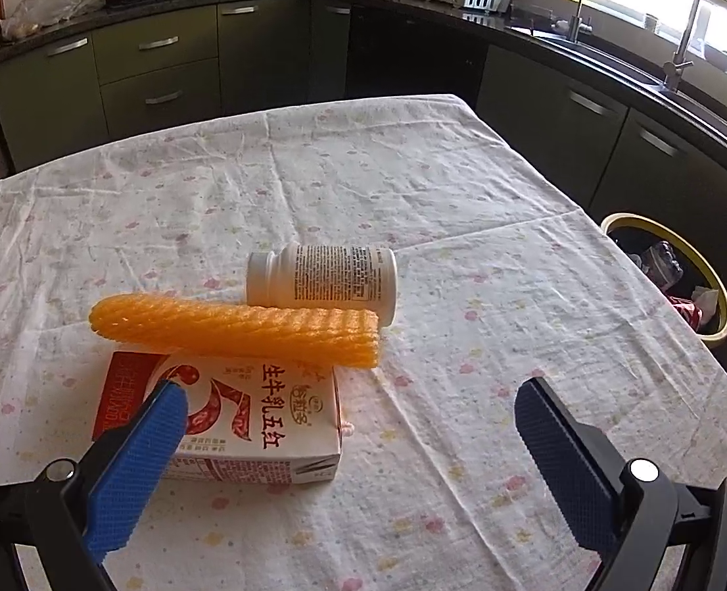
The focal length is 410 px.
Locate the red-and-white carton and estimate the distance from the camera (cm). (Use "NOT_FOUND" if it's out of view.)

(x=245, y=426), 16.1 centimeters

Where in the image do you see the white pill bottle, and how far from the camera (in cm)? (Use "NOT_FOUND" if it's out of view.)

(x=324, y=278), 21.4 centimeters

